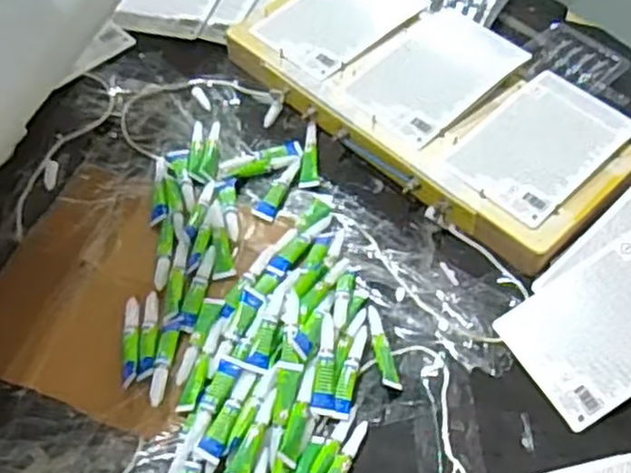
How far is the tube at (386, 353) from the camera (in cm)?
60.7
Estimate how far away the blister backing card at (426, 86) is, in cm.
73.3
